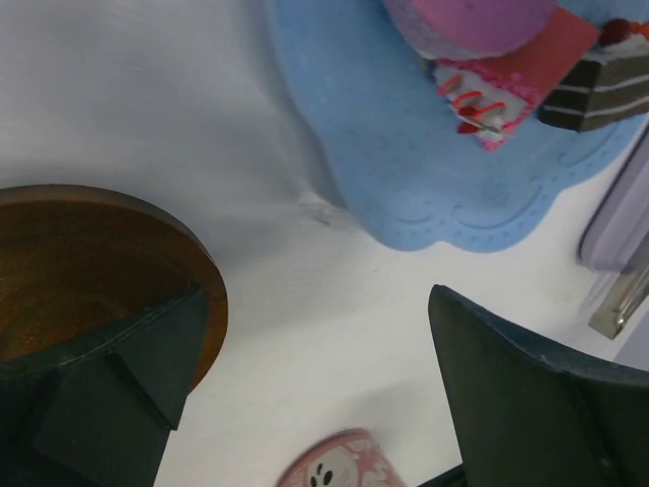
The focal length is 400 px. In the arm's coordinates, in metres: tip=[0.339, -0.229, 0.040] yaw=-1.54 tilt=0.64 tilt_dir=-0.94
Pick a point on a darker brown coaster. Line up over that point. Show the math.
Darker brown coaster: pixel (91, 256)
Where the gripper would land: (281, 251)
Gap right in the image ≈ -0.068 m
Gap up in the image ≈ 0.026 m
Image right, in the arm's axes = (cos(yaw), sin(yaw)) = (cos(-1.54), sin(-1.54)) = (0.031, -1.000)
Image up, in the arm's axes = (-sin(yaw), cos(yaw)) = (1.000, 0.031)
Move = gap right · image right + gap up · image up = -0.068 · (0.031, -1.000) + 0.026 · (1.000, 0.031) = (0.024, 0.069) m
Goal = tip + move = (0.339, -0.229) + (0.024, 0.069) = (0.363, -0.160) m
Length of the move = √(0.024² + 0.069²) = 0.073 m
Already lined up (within 0.02 m)? 0.073 ≥ 0.02, so no
